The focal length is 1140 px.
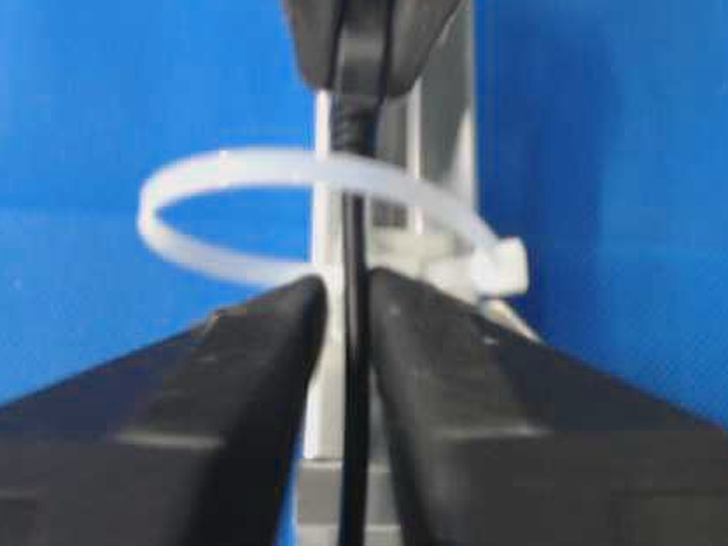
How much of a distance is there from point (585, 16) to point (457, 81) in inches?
2.09

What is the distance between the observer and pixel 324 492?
0.607 ft

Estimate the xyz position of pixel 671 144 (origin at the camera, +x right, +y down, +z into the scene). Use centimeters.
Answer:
(6.4, -2.7, 23.9)

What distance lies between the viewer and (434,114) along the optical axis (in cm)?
21.2

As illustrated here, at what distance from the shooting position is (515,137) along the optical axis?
0.239 m

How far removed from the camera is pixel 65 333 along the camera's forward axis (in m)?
0.222

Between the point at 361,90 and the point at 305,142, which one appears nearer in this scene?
the point at 361,90

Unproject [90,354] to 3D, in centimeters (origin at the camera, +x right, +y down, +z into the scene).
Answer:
(-5.3, 1.6, 22.0)

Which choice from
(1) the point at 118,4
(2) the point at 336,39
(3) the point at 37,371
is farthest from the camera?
(1) the point at 118,4

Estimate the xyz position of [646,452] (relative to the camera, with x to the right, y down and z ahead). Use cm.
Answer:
(1.9, 1.2, 7.9)

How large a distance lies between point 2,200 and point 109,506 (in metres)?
0.174

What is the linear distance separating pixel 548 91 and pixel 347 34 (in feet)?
0.320

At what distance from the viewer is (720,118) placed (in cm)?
24.1

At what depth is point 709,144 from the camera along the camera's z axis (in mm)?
239

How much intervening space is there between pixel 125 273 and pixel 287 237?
0.033 metres

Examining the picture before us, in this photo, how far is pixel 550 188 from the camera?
0.235 metres

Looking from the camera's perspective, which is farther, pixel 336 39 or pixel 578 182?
pixel 578 182

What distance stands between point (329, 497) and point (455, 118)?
0.073 m

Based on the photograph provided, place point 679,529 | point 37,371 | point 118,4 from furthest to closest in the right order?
point 118,4
point 37,371
point 679,529

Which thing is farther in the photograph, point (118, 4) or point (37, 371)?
point (118, 4)

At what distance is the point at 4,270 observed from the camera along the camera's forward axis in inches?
8.94

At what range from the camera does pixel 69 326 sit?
222mm
